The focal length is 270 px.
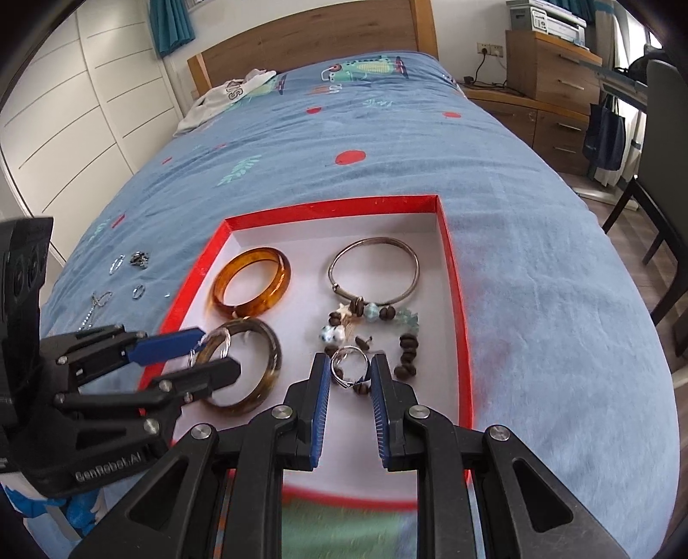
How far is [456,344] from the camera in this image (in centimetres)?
12.8

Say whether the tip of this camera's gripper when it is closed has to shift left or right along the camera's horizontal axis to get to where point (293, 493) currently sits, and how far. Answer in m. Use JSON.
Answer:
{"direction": "left", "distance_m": 0.026}

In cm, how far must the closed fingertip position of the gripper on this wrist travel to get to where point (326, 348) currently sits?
4.1

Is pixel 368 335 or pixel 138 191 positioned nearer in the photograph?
pixel 368 335

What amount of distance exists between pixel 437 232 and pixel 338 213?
8.4cm

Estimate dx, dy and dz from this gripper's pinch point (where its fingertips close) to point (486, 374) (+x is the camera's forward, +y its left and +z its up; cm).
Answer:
(0.4, -7.7, -1.0)

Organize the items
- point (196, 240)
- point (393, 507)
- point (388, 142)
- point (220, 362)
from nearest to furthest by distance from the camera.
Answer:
point (393, 507) → point (220, 362) → point (196, 240) → point (388, 142)

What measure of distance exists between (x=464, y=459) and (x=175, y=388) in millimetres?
123

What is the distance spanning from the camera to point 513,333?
14.4 cm

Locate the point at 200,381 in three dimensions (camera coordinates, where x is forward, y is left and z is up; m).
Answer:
(0.114, 0.076, -0.045)

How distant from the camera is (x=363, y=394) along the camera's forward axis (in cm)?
14.6

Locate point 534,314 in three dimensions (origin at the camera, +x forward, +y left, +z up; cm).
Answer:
(14.9, -12.5, -1.4)

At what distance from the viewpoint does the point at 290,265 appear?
22.6cm

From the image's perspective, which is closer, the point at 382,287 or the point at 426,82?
the point at 382,287

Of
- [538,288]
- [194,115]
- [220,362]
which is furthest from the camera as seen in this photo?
[194,115]

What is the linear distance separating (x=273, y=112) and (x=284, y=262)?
0.737 meters

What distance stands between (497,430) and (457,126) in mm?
504

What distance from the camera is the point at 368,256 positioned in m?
0.213

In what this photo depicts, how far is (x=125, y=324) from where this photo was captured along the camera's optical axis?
0.218 m

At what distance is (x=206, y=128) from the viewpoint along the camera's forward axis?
84.0 centimetres

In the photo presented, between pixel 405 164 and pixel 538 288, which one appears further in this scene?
pixel 405 164

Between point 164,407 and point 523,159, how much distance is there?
47.0cm

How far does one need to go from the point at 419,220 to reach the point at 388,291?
67mm

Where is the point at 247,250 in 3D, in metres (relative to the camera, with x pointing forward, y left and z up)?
(0.249, 0.104, 0.043)

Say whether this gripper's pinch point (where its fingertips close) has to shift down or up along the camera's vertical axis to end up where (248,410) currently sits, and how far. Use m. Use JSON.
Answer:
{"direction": "down", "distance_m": 0.039}

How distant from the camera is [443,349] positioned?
149 mm

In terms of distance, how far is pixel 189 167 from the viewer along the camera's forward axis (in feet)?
1.593
